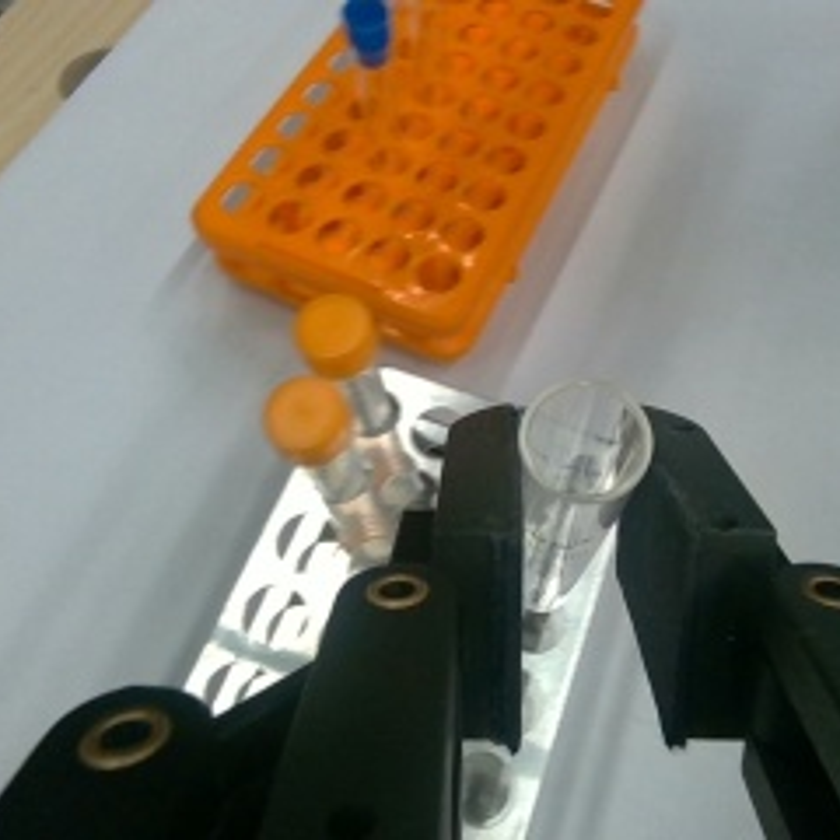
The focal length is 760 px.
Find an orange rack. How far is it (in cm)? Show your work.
Position in the image: (379, 201)
Endpoints: (307, 71), (548, 198)
Apparent size = √((548 − 307)² + (198 − 71)²) = 272 px
True size ≈ 12.5 cm
Distance = focal length × true size / apparent size = 760 × 12.5 / 272 = 34.9 cm
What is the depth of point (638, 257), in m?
0.368
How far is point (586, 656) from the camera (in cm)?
28.8
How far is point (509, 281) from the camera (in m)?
0.343
